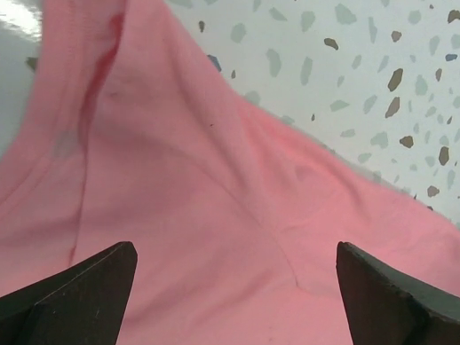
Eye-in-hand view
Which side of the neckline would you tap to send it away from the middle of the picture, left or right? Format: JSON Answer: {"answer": "right"}
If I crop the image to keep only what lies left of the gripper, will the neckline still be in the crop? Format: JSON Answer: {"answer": "yes"}
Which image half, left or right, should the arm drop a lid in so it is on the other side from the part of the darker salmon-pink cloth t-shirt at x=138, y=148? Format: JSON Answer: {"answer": "right"}
